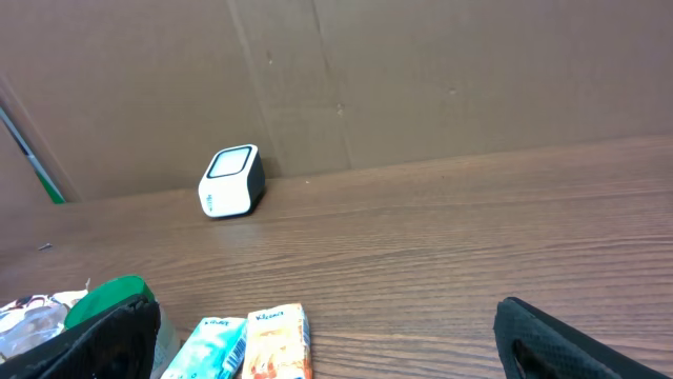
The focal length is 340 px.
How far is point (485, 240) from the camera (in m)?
0.381
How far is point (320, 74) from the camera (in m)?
0.586
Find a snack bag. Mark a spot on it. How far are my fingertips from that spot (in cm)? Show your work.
Where the fingertips would meet: pixel (332, 313), depth ≈ 9.5 cm
Snack bag: pixel (279, 340), depth ≈ 28.8 cm
Ahead = object depth - fingertip depth = 28.8 - 9.5 = 19.3 cm
Right of the fingertips ≈ -4.6 cm
Down from the fingertips ≈ 9.4 cm
Distance = √(ahead² + right² + down²) = √(19.3² + (-4.6)² + 9.4²) = 22.0 cm
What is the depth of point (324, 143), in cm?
64.7
